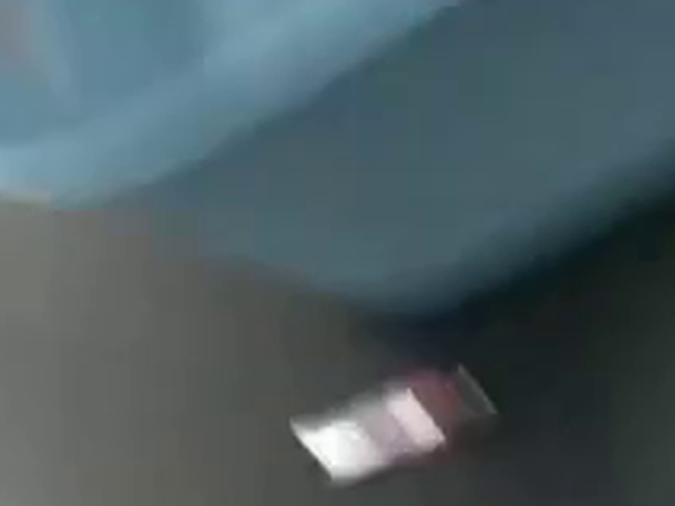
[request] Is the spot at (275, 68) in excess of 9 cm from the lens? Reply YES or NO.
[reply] YES
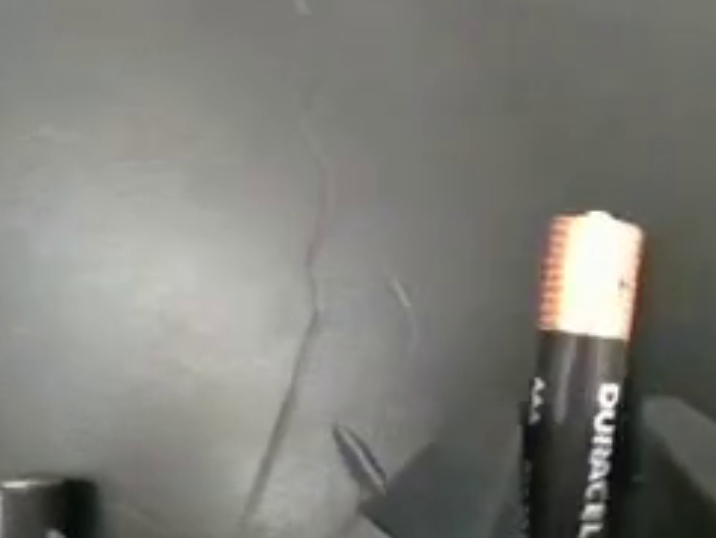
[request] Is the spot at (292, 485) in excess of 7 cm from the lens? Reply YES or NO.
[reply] YES
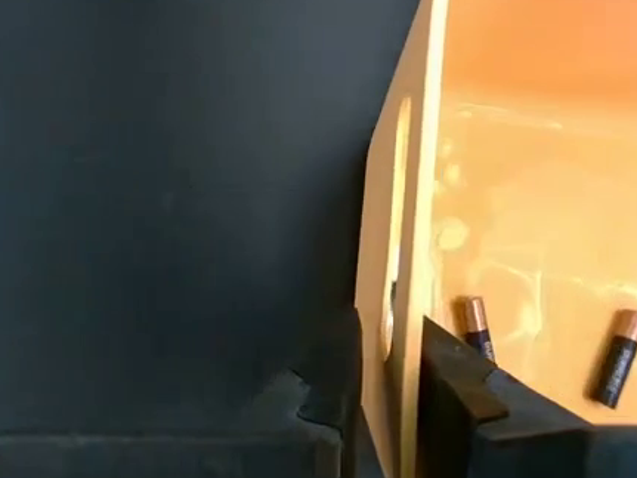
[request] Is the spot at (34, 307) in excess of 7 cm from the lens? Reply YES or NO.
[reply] YES
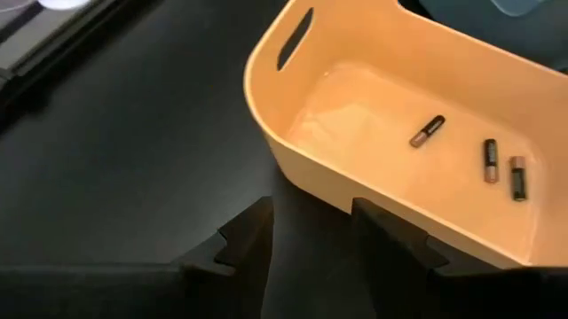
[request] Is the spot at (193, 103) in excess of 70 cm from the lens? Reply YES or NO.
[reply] NO
